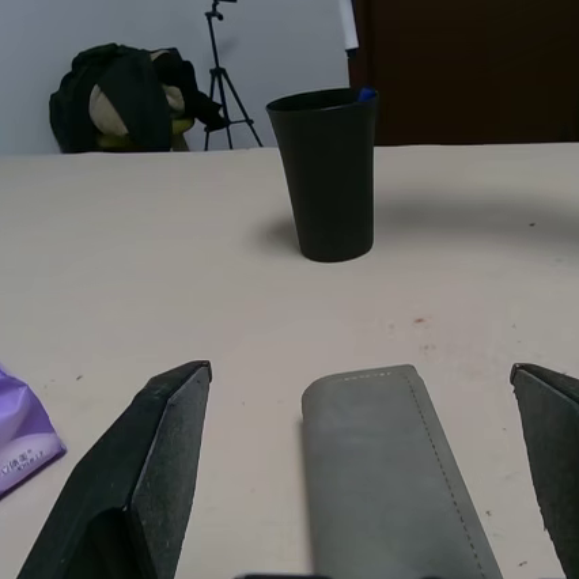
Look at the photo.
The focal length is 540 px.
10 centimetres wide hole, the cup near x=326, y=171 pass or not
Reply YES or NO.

YES

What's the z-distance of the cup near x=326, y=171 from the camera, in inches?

About 14.6 inches

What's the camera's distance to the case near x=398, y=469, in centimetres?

About 19.7 centimetres

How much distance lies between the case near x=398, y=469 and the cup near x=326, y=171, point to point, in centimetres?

About 23.8 centimetres

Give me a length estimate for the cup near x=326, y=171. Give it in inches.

About 5.3 inches

